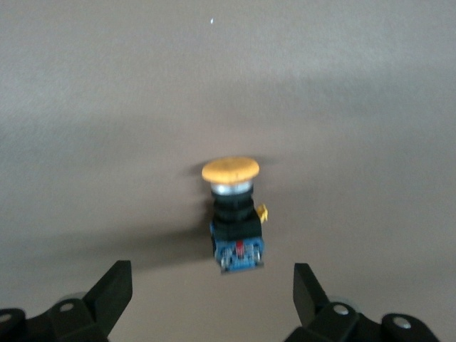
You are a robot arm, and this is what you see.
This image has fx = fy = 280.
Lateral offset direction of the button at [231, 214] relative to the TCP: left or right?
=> right
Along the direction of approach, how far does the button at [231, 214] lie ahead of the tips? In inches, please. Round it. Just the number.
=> 1
